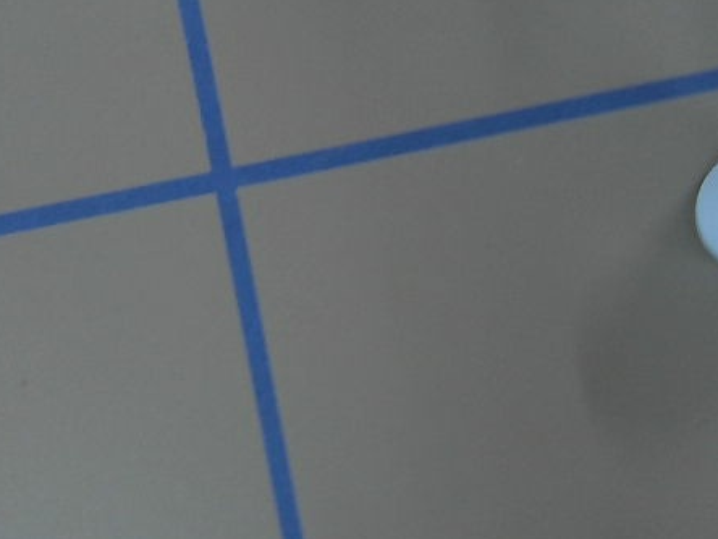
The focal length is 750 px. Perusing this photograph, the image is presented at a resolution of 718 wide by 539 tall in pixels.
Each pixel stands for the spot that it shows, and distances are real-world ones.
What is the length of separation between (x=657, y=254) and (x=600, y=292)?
33 millimetres

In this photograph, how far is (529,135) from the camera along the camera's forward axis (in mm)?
364

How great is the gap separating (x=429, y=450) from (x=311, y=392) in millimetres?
64

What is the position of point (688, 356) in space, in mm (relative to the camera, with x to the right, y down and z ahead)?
(160, 42, 380)

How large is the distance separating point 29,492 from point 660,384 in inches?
12.18

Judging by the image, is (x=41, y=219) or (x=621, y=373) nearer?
(x=41, y=219)

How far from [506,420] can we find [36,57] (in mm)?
284

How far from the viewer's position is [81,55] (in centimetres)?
34.2

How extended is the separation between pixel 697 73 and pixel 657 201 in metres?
0.065

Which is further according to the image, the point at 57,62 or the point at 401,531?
the point at 401,531

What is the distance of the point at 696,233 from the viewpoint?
0.375m

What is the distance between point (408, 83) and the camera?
35.7cm

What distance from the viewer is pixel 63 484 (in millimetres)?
358

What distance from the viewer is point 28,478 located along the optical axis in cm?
35.6

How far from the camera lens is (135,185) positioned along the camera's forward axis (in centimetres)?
34.9

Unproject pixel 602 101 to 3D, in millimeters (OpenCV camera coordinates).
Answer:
(117, -81, 366)

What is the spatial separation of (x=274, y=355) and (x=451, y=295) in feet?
0.297

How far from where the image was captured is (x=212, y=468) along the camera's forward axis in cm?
36.4

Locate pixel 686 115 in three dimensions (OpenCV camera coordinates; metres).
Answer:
(0.159, -0.075, 0.370)

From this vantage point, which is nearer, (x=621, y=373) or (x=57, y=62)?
(x=57, y=62)

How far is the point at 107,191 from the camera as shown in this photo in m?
0.348
